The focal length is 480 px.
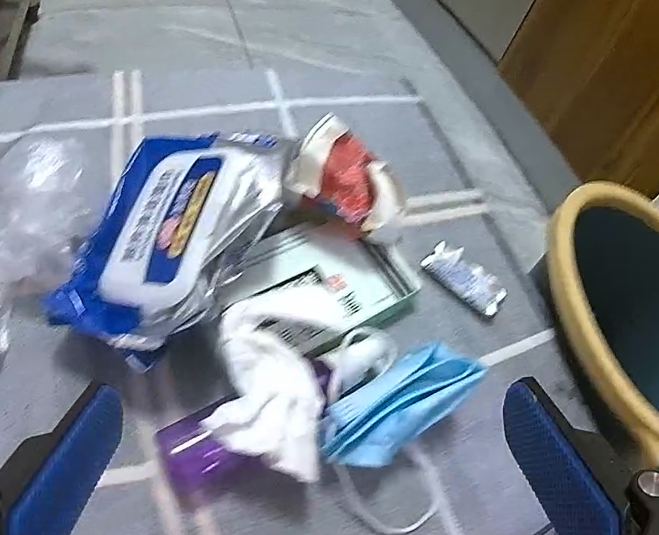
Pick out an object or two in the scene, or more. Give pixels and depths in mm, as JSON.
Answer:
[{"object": "blue face mask", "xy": [396, 400], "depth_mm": 216}, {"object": "wet-wipe pack", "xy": [172, 230], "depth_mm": 224}, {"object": "small foil wrapper", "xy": [462, 280], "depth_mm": 302}, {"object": "white tissue", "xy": [272, 408], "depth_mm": 192}]

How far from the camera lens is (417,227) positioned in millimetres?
330

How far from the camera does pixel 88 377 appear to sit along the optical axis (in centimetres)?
21.4

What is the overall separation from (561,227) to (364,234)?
166mm

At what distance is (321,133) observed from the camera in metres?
0.294

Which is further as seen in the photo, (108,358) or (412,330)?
(412,330)

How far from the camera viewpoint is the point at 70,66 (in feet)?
2.154

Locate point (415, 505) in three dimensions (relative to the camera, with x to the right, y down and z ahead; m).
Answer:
(0.045, 0.123, 0.221)

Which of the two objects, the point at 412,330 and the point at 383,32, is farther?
the point at 383,32

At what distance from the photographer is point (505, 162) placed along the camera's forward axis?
81.3 centimetres

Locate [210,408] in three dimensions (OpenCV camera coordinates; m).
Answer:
(-0.054, 0.065, 0.207)

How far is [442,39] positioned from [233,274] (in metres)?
0.913

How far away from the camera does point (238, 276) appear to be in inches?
9.50

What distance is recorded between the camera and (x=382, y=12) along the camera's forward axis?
1.043 m

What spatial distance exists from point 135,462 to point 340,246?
0.164m

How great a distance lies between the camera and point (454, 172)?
374 mm

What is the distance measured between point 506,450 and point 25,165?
1.024ft
